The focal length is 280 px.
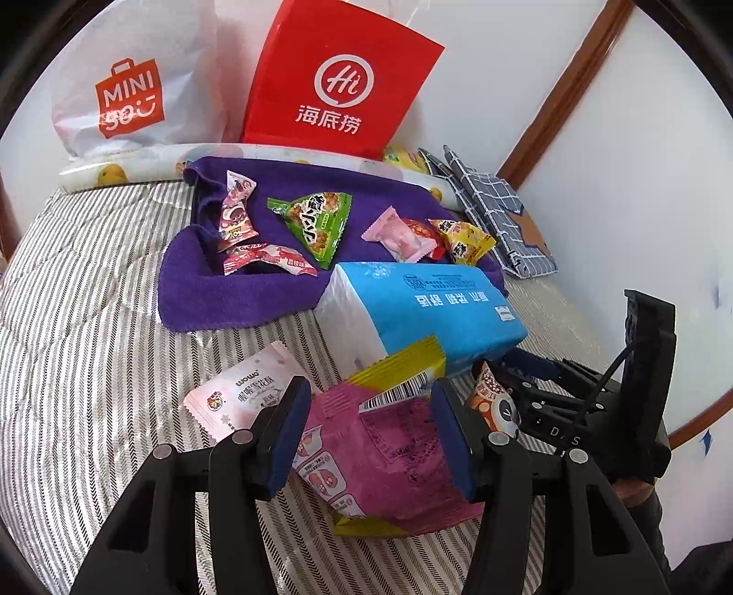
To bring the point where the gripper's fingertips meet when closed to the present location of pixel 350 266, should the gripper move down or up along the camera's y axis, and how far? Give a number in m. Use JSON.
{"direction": "up", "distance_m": 0.064}

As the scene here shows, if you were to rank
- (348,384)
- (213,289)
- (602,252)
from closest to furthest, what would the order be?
1. (348,384)
2. (213,289)
3. (602,252)

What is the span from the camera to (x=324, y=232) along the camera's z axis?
0.237 metres

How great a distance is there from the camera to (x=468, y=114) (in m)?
0.506

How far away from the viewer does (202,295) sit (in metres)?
0.151

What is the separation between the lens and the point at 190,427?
0.411 ft

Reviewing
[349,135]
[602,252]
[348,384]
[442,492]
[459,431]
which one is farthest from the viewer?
[602,252]

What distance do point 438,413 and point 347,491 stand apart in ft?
0.190

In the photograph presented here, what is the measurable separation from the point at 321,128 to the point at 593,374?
0.449m

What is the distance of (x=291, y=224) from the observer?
0.247 meters

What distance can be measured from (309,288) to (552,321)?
398 mm

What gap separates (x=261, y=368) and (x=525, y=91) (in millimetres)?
805

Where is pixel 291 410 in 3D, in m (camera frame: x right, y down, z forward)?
(-0.028, 0.035, 0.092)

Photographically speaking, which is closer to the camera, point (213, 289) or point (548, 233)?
point (213, 289)

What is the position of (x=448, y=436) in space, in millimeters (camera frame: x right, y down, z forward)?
(26, 43, 88)

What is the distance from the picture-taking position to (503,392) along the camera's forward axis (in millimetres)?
162

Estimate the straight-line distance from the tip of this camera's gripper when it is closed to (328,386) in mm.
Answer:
60

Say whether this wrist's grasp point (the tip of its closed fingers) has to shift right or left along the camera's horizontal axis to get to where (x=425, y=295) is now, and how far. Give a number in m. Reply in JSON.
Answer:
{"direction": "right", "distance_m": 0.036}

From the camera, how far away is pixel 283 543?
103 millimetres

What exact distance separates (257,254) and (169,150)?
8.53 inches

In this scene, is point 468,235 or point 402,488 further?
point 468,235

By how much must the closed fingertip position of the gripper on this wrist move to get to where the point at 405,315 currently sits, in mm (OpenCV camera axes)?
(20, -33, 34)

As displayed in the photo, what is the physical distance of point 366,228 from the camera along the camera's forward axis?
32.5cm

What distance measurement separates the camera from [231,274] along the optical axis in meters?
0.162

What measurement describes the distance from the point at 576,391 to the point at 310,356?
0.732 feet

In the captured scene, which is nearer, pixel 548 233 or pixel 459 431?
pixel 459 431

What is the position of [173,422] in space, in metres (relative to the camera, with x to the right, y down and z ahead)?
(-0.113, 0.063, 0.122)
